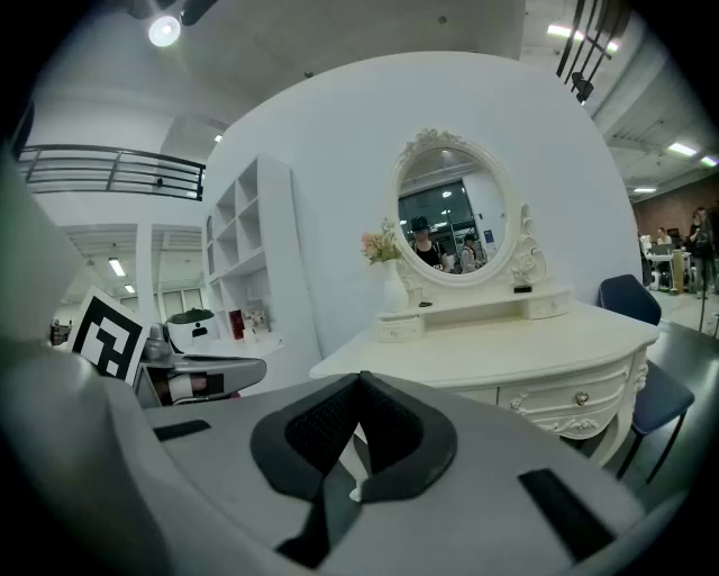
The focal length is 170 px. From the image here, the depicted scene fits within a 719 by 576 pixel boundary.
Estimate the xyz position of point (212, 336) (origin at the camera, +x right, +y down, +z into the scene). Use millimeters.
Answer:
(-1563, 511, 1429)

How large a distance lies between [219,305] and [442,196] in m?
1.83

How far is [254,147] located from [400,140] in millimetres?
1320

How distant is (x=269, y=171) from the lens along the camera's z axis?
840 mm

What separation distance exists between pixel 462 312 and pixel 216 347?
5.137 feet

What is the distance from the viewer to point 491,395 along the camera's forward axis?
25.1cm

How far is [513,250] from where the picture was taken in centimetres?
50.4

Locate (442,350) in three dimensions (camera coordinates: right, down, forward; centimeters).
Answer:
(22.6, 17.1, 43.0)

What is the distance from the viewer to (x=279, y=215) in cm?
89.1

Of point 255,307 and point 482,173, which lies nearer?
point 482,173

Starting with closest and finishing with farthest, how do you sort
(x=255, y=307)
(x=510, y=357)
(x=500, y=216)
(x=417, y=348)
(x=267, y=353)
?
(x=510, y=357), (x=417, y=348), (x=500, y=216), (x=267, y=353), (x=255, y=307)

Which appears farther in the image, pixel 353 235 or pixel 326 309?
pixel 326 309

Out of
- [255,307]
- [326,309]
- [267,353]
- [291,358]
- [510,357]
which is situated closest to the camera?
[510,357]

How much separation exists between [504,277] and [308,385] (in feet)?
2.44

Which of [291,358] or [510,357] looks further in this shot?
[291,358]

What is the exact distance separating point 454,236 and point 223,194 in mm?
1614

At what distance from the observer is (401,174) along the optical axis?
26.24 inches

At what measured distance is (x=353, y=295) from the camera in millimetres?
888

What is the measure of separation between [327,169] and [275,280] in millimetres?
705

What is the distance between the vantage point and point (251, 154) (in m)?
1.11

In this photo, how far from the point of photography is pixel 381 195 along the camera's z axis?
0.75 meters

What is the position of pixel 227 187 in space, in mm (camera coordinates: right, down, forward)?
(-1009, -768, 980)

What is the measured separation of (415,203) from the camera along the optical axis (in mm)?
691
